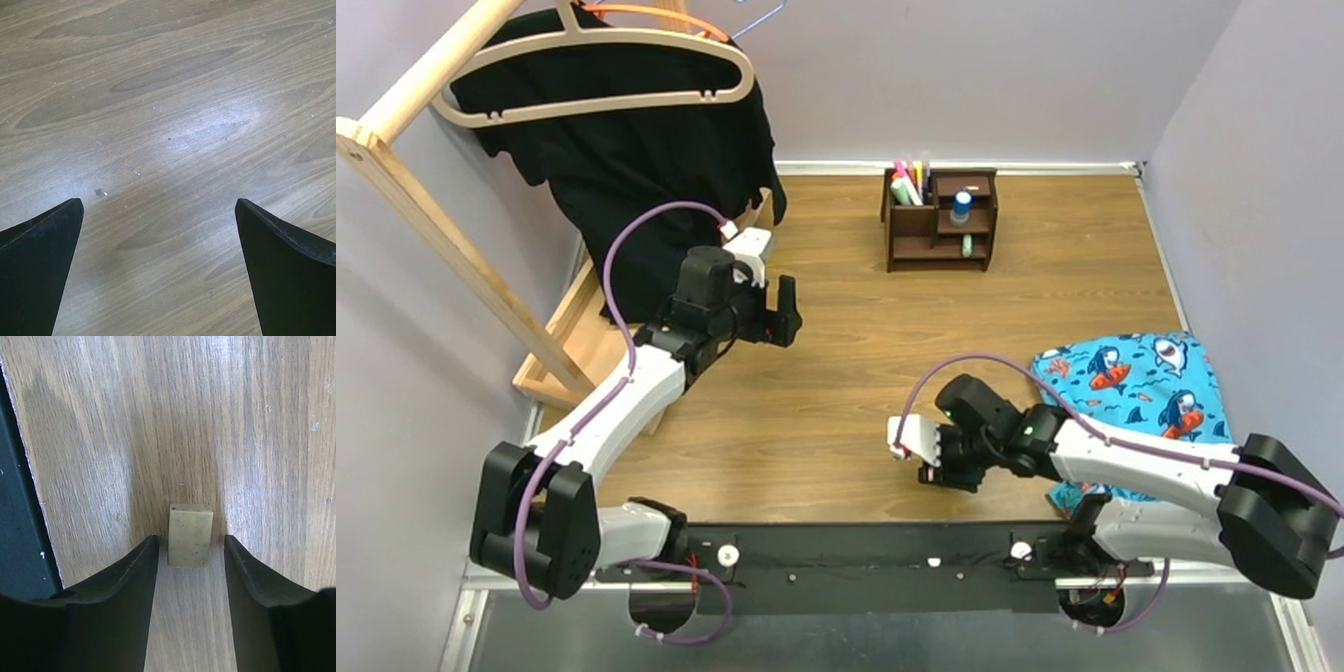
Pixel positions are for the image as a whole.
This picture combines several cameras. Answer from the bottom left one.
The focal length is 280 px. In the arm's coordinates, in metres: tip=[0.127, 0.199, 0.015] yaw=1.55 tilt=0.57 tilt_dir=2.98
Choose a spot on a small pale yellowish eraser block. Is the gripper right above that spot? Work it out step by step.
Small pale yellowish eraser block: at (190, 535)
Spot straight below the gripper: (190, 541)
Offset right in the image: about 0.001 m
Offset up in the image: about 0.007 m
Image right, in the arm's axes = (cos(yaw), sin(yaw)) = (cos(1.55), sin(1.55)) = (0.021, 1.000)
Image up, in the arm's axes = (-sin(yaw), cos(yaw)) = (-1.000, 0.021)
Move = offset right * image right + offset up * image up = 0.001 * (0.021, 1.000) + 0.007 * (-1.000, 0.021) = (-0.007, 0.001) m
New position = tip + move = (0.127, 0.199) + (-0.007, 0.001) = (0.120, 0.200) m
Length of the move = sqrt((-0.007)^2 + 0.001^2) = 0.007 m
Lined up (within 0.02 m)? 0.007 < 0.02, so yes
